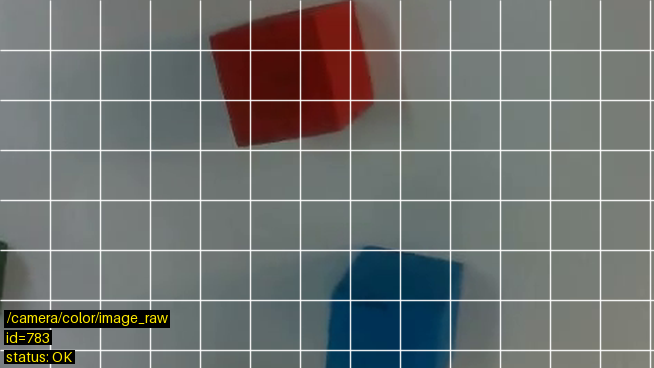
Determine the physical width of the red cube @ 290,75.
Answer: 6.6 centimetres
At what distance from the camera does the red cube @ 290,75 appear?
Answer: 34.2 centimetres
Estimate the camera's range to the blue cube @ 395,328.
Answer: 35.9 centimetres
